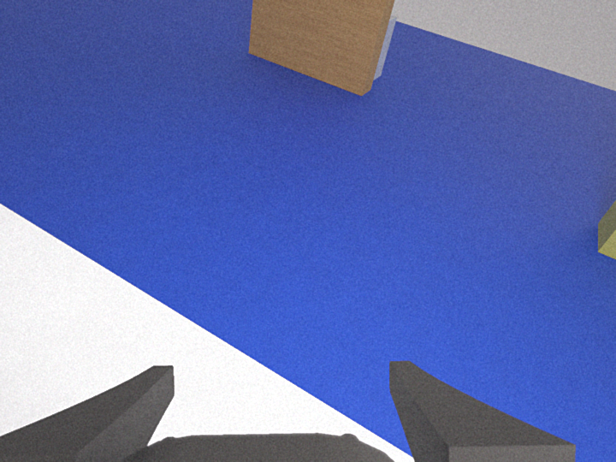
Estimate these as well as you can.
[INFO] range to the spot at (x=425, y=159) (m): 2.22
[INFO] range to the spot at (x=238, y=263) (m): 1.45
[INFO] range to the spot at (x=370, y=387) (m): 1.18
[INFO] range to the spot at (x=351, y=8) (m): 2.47
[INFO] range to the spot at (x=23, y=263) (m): 0.48
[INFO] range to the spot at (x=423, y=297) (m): 1.48
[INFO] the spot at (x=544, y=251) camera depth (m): 1.79
